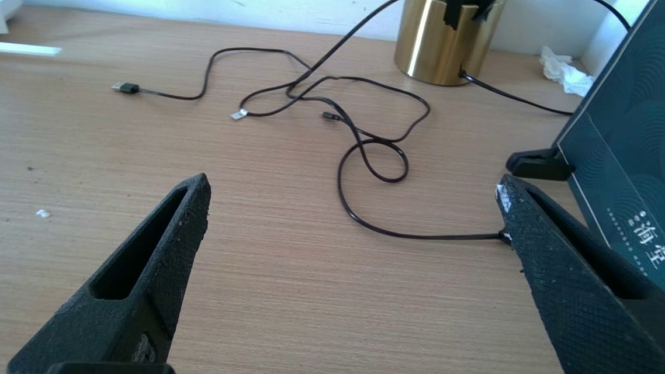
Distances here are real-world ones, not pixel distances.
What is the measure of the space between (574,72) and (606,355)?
1.838ft

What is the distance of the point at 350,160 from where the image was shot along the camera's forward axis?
403 mm

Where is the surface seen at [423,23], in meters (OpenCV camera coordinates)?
(0.109, -0.198, 0.465)

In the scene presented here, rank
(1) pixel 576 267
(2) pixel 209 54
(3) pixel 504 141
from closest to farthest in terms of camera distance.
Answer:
1. (1) pixel 576 267
2. (3) pixel 504 141
3. (2) pixel 209 54

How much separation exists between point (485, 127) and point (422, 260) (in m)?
0.217

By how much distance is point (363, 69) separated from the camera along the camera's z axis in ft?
1.733

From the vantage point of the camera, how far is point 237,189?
0.363 m

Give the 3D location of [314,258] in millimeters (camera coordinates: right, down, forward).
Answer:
(-15, 60, 319)

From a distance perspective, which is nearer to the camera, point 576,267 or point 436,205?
point 576,267

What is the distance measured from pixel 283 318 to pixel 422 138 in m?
0.260

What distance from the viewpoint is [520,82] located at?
0.535m

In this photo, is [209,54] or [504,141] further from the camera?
[209,54]

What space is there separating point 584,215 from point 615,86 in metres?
0.125

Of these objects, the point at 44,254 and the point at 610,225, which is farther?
the point at 610,225

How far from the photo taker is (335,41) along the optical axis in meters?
0.576

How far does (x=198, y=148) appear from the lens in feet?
1.302

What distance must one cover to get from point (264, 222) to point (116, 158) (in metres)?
0.172

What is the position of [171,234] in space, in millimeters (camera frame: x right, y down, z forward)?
(-38, 11, 88)

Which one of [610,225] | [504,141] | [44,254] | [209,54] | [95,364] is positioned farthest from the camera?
[209,54]

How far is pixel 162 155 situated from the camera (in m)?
0.386

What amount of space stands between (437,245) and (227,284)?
0.184 metres

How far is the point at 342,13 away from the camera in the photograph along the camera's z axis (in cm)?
57.0

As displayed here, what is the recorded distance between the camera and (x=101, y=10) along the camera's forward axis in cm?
58.4
